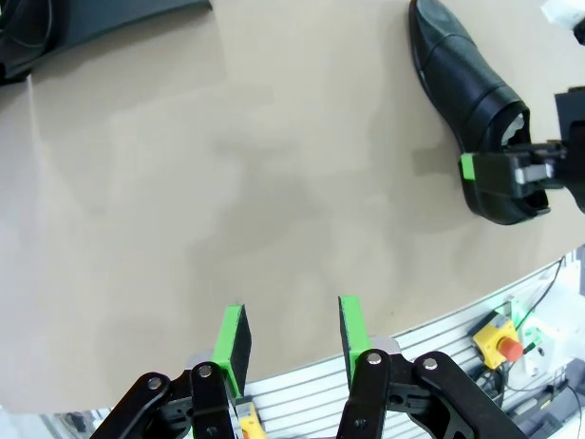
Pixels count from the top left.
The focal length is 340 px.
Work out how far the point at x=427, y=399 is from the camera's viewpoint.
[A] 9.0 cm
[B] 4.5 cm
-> [A]
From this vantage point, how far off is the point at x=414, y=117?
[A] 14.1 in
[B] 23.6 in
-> [A]
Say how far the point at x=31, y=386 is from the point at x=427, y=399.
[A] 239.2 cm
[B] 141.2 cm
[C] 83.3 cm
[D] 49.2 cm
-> [D]
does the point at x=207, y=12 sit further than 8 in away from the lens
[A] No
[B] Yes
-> [B]
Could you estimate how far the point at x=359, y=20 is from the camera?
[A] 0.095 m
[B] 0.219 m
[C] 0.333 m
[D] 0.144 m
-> [C]
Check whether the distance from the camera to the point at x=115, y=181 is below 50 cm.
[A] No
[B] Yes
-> [B]
